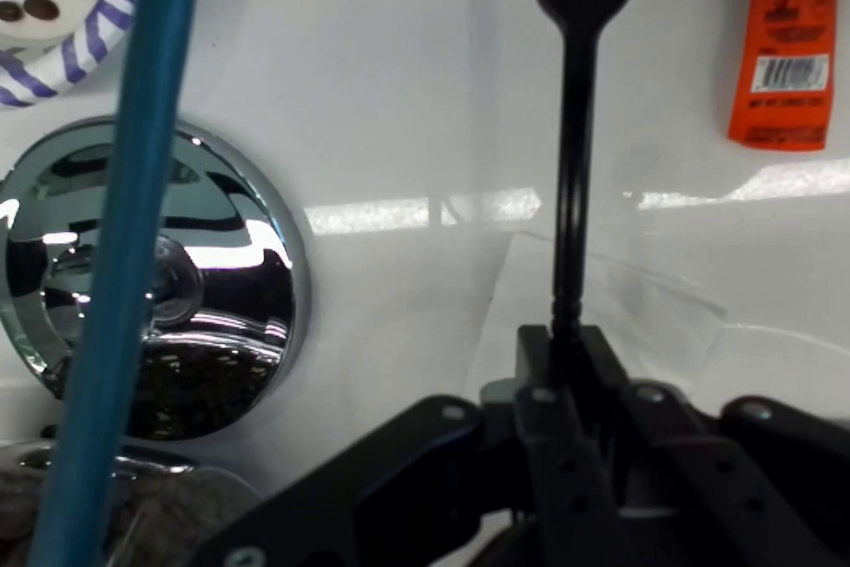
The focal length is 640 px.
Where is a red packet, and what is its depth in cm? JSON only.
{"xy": [783, 113], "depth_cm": 20.3}
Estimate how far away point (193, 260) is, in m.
0.244
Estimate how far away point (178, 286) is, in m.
0.247
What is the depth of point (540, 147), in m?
0.226
